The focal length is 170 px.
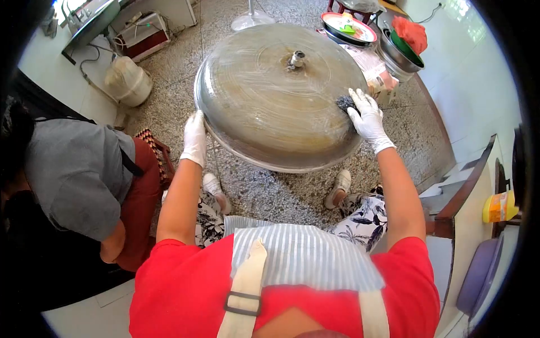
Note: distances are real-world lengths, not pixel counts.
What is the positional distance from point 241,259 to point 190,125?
31.6 centimetres

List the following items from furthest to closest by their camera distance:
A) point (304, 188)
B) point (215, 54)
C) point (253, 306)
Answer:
point (304, 188)
point (215, 54)
point (253, 306)

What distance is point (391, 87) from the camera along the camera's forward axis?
65.6cm

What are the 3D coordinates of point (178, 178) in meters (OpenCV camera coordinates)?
(-0.180, 0.023, 0.338)

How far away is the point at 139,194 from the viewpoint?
0.503 m

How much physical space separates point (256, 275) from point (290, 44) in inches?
21.60

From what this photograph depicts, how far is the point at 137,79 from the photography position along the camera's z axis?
0.809 metres

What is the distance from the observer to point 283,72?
388mm

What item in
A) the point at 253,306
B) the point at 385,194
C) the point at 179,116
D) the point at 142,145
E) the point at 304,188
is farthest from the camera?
the point at 179,116

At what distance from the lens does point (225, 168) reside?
91.2 cm

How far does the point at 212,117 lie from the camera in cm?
39.1

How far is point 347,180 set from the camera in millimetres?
849

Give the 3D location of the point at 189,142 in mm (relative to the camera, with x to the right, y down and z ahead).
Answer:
(-164, -58, 361)

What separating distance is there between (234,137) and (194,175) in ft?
0.399

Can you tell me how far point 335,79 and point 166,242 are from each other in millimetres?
545

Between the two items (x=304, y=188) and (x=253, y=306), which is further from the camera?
(x=304, y=188)

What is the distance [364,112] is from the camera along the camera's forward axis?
33.3 centimetres

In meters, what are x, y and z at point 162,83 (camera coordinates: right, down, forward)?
(-0.767, -0.642, 1.046)

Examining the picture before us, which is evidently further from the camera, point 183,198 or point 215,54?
point 215,54

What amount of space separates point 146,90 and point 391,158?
1.380 metres

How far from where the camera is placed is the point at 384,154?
0.300 m

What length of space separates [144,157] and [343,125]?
2.053 feet
